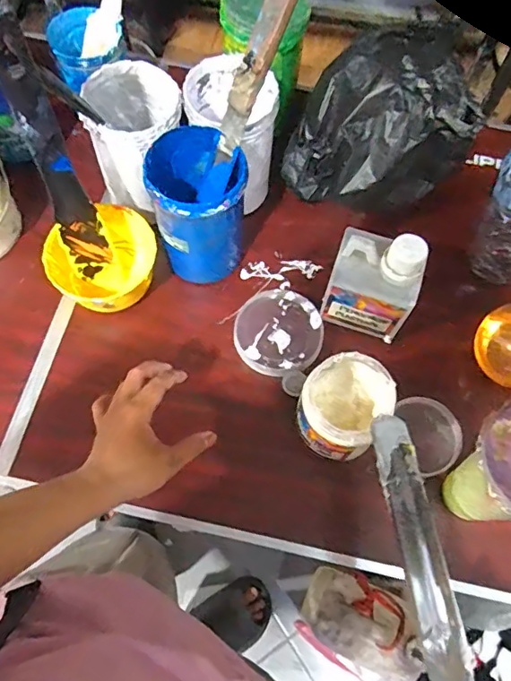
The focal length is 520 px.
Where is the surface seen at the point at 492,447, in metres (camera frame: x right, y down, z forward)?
(0.172, 0.078, 0.375)

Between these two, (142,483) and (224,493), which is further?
(224,493)

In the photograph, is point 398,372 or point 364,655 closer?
point 398,372

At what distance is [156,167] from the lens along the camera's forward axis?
1.687ft

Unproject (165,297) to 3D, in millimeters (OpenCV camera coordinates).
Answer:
(-104, -50, 595)

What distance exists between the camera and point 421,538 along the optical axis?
36.2 cm

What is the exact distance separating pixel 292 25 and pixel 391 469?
455 millimetres

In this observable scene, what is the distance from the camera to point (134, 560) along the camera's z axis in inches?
20.29

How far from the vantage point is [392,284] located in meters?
0.492

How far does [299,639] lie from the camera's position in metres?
1.070

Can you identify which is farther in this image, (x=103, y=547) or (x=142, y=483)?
(x=103, y=547)

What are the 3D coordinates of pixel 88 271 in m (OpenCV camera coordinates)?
(-0.180, -0.074, 0.556)

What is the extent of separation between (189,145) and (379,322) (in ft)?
0.864

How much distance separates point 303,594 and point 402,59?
99.8 centimetres

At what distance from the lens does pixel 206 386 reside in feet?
1.784

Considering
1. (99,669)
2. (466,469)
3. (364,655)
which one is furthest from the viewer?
(364,655)

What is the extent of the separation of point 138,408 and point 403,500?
0.705 feet

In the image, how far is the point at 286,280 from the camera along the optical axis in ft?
1.987

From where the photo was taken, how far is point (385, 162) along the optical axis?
1.747ft

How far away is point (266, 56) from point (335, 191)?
6.73 inches

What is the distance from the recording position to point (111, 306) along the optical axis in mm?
547

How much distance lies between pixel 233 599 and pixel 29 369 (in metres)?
0.748

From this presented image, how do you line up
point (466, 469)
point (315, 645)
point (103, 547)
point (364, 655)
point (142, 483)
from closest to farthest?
point (142, 483) < point (466, 469) < point (103, 547) < point (364, 655) < point (315, 645)
